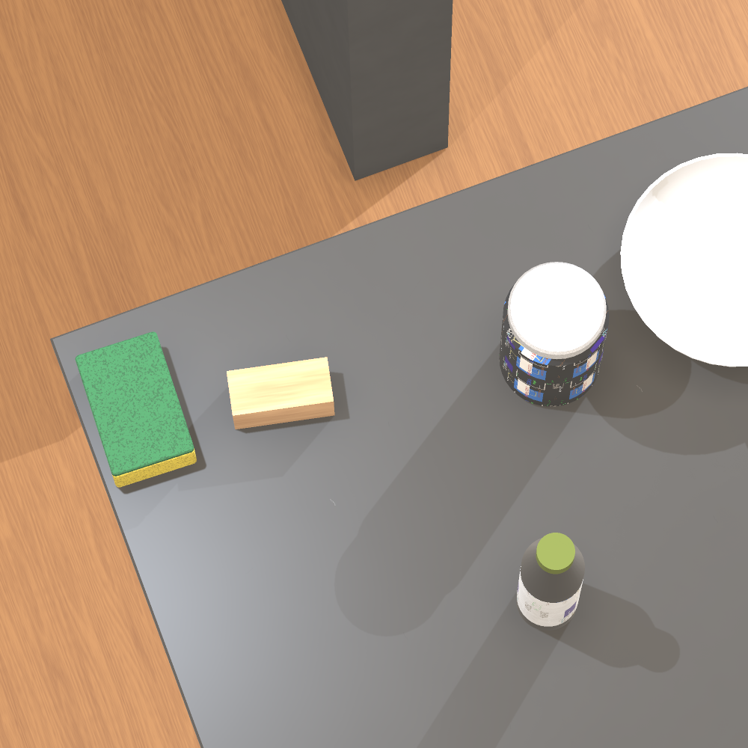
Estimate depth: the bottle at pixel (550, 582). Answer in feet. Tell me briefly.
8 feet from the camera.

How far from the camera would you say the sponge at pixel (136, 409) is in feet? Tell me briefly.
I'd say 9 feet.

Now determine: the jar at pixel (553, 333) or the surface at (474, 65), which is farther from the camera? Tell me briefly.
the surface at (474, 65)

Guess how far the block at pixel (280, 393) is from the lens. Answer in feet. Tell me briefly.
Approximately 9 feet.

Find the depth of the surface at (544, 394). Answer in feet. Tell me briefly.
Somewhere near 9 feet.

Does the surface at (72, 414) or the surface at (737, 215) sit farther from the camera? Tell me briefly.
The surface at (72, 414) is more distant.

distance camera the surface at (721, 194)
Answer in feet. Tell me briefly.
Estimated at 9 feet.

